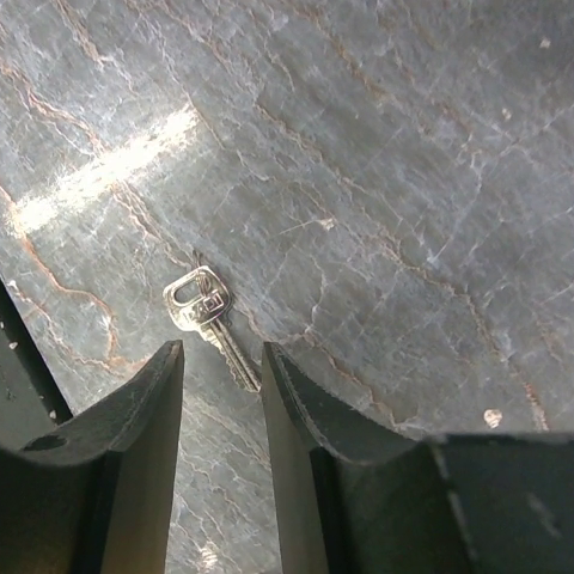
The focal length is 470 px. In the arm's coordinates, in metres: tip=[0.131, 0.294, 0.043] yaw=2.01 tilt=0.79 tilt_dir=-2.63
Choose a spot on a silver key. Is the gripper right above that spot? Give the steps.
Silver key: pixel (200, 316)
Where the gripper would land: (229, 335)
Gap right in the image ≈ -0.011 m
Gap up in the image ≈ 0.007 m
Image right, in the arm's axes = (cos(yaw), sin(yaw)) = (cos(2.01), sin(2.01)) = (-0.425, 0.905)
Image up, in the arm's axes = (-sin(yaw), cos(yaw)) = (-0.905, -0.425)
Move = gap right · image right + gap up · image up = -0.011 · (-0.425, 0.905) + 0.007 · (-0.905, -0.425) = (-0.002, -0.013) m
New position = tip + move = (0.131, 0.294) + (-0.002, -0.013) = (0.129, 0.281) m
Length of the move = √((-0.002)² + (-0.013)²) = 0.013 m
Lined up (within 0.02 m)? 0.013 < 0.02, so yes
